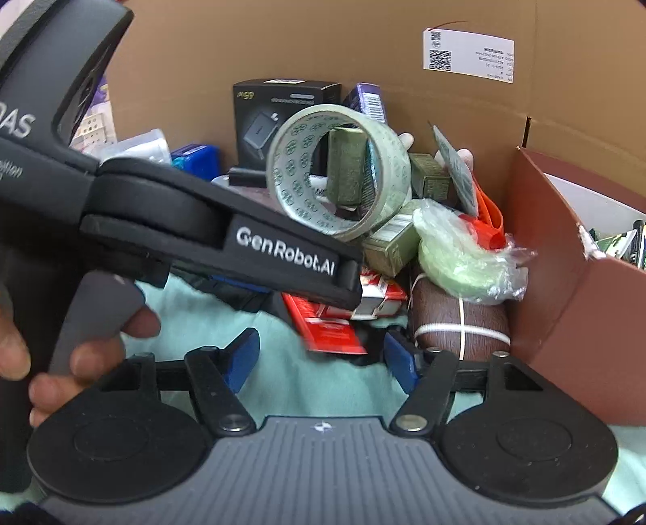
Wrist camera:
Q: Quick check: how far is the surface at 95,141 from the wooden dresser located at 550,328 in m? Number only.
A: Not in view.
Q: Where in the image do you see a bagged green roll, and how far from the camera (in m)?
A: 455,250, 0.146 m
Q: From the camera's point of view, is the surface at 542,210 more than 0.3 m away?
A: No.
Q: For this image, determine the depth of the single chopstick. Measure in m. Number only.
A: Single chopstick not visible.
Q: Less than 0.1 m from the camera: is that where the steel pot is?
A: Not in this picture.
